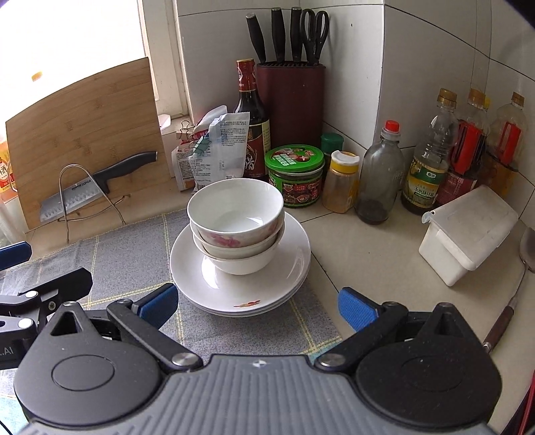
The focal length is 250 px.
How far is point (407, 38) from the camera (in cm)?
23.7
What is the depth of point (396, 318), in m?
0.074
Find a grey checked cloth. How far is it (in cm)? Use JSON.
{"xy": [127, 254], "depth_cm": 37.2}
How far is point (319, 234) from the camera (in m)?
0.380
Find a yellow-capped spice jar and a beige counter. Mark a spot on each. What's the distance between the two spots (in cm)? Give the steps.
Yellow-capped spice jar: at (340, 182), depth ≈ 37.9 cm
Beige counter: at (367, 254), depth ≈ 34.1 cm
Offset in the image plane ≈ 11.5 cm
Depth offset = 37.9 - 34.1 = 3.8 cm
Total distance = sqrt(offset in the image plane^2 + depth offset^2) = sqrt(11.5^2 + 3.8^2) = 12.1 cm
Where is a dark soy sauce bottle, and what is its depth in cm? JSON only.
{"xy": [257, 142], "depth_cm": 42.7}
